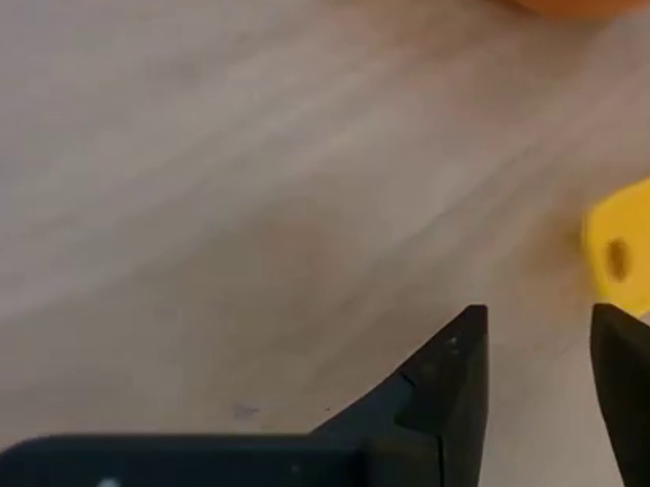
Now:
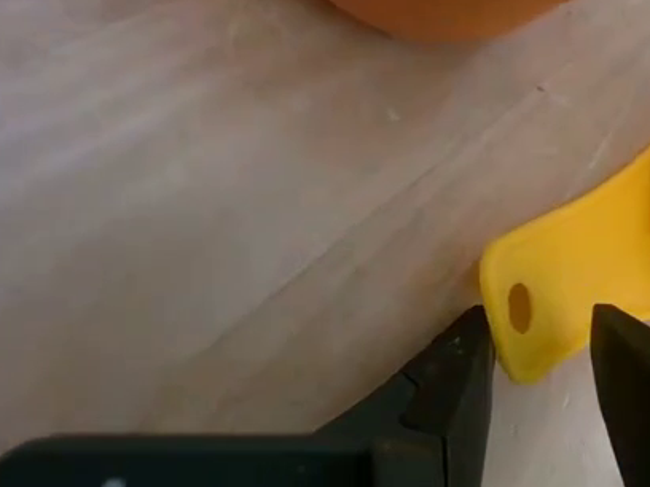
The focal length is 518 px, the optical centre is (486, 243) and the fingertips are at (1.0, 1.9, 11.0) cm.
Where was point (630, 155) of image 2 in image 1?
out of view
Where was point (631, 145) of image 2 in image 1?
out of view
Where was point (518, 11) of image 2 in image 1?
out of view
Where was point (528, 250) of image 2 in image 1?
[625, 211]
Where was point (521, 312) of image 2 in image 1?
[619, 264]
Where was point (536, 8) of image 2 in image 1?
out of view
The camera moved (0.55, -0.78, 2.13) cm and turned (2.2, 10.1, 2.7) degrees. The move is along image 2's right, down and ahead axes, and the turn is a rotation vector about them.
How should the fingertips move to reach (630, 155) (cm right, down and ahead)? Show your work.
Match in image 1: out of view, so can't triangulate
Depth ≈ 14.0 cm
Right of the camera = (x - centre x) * depth / focal length = (630 - 486) * 14.0 / 518 = 3.9 cm
Down from the camera = (y - centre y) * depth / focal length = (155 - 243) * 14.0 / 518 = -2.4 cm
Offset = (right, down, depth) - fingertips = (3.9, -2.4, 14.0) - (1.0, 1.9, 11.0) = (2.9, -4.3, 3.0) cm
Between the fingers? no
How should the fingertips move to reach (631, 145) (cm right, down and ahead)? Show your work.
Match in image 1: out of view, so can't triangulate
Depth ≈ 14.0 cm
Right of the camera = (x - centre x) * depth / focal length = (631 - 486) * 14.0 / 518 = 3.9 cm
Down from the camera = (y - centre y) * depth / focal length = (145 - 243) * 14.0 / 518 = -2.6 cm
Offset = (right, down, depth) - fingertips = (3.9, -2.6, 14.0) - (1.0, 1.9, 11.0) = (2.9, -4.5, 3.0) cm
Between the fingers? no
